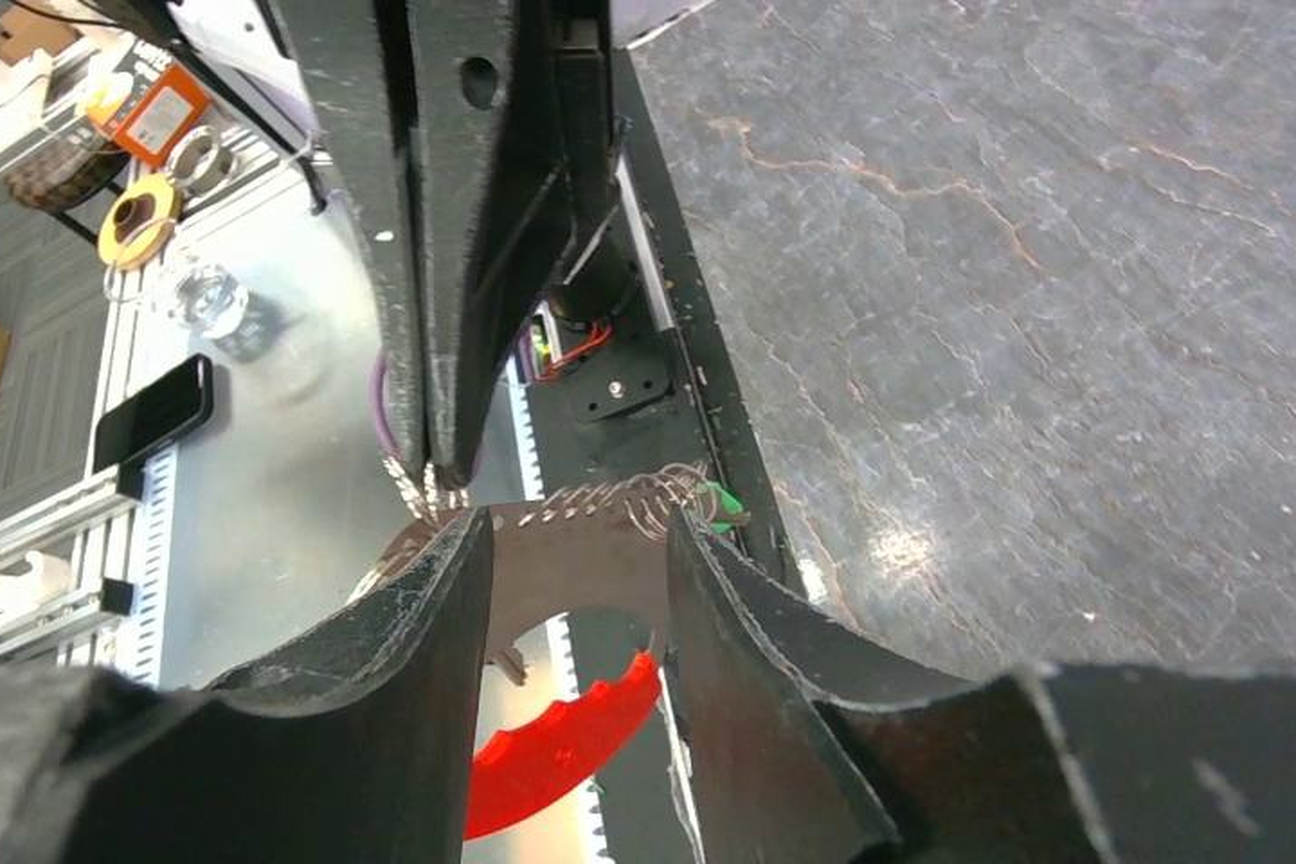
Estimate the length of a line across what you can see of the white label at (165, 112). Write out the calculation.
True size ≈ 7.3 cm
Endpoints: (141, 145), (179, 95)
Size in the image = √((179 − 141)² + (145 − 95)²) = 63 px
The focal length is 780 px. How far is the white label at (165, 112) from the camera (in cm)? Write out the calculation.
Depth = focal length × true size ÷ size in the image = 780 × 7.3 ÷ 63 = 90.4 cm
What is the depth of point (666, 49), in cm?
64.1
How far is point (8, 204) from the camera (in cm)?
309.5
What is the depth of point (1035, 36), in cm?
50.0
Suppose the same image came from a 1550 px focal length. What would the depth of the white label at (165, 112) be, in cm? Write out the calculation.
Depth = focal length × true size ÷ size in the image = 1550 × 7.3 ÷ 63 = 179.6 cm
